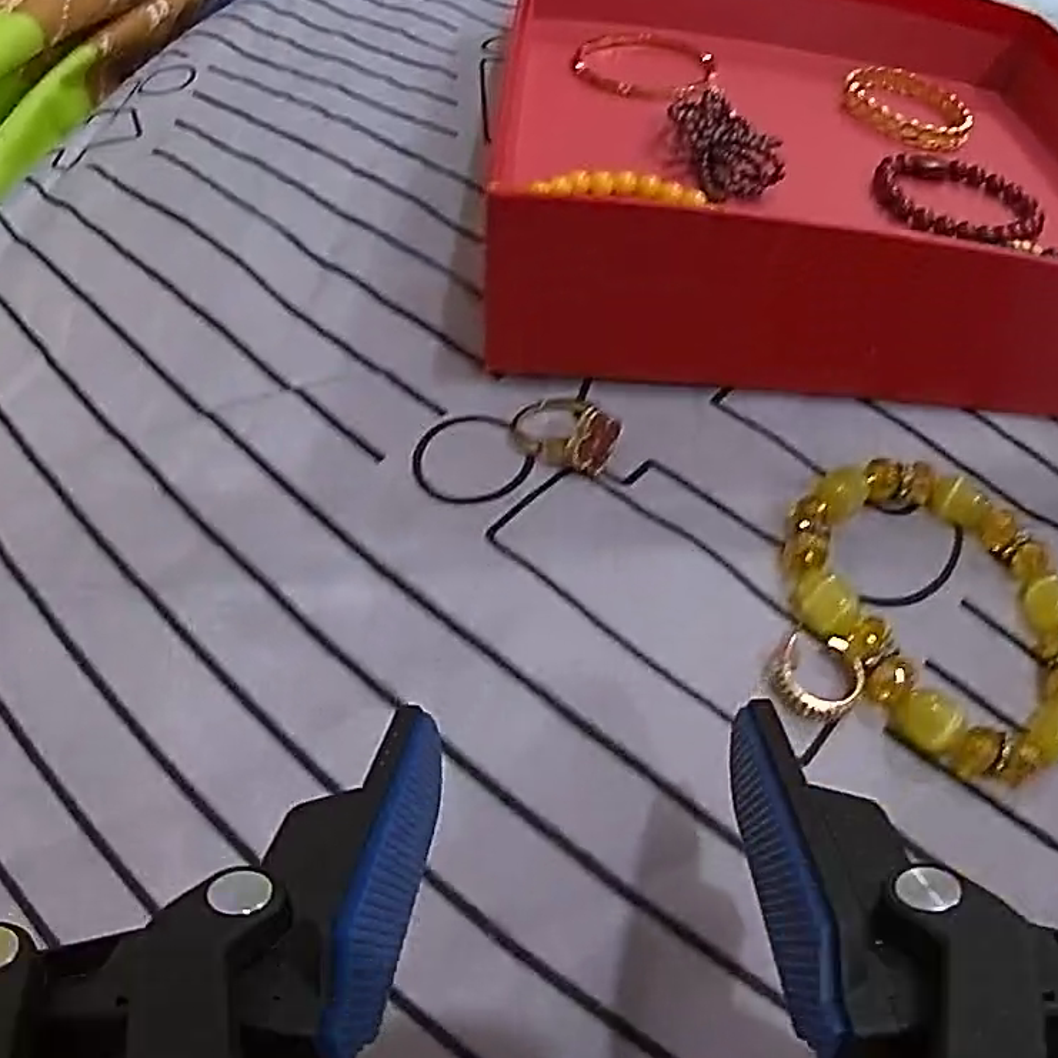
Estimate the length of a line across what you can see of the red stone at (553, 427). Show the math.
True size: about 2.4 cm
Edges: (516, 415), (614, 448)
Apparent size = sqrt((614 - 516)^2 + (448 - 415)^2) = 103 px
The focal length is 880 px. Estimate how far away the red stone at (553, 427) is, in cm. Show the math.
Distance from the camera = focal length * true size / apparent size = 880 * 2.4 / 103 = 20.5 cm
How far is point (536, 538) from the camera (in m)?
0.174
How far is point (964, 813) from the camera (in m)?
0.144
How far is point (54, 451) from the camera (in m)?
0.172
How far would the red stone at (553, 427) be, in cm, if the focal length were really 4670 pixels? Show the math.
Distance from the camera = focal length * true size / apparent size = 4670 * 2.4 / 103 = 108.8 cm
